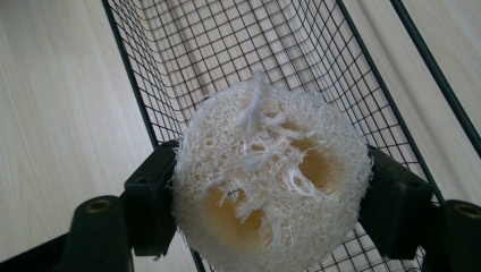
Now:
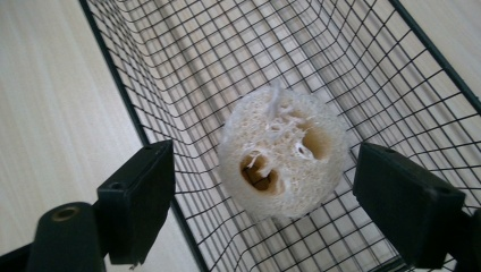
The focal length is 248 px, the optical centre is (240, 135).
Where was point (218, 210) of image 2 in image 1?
hidden
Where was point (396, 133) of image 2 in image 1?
hidden
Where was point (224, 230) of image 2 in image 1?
hidden
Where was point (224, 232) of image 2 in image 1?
hidden
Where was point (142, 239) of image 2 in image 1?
on the gripper
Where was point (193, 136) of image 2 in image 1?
hidden
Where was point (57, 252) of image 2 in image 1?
on the gripper
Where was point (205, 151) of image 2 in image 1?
hidden
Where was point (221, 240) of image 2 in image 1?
hidden
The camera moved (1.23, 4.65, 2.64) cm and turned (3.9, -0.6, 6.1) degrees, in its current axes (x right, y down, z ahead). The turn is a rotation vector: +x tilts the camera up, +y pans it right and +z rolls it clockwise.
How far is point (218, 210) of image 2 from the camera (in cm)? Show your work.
In image 1: hidden, so can't triangulate
Depth by eye ≈ 19.2 cm
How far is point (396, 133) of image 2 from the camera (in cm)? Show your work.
In image 1: hidden, so can't triangulate
Depth by eye ≈ 18.5 cm
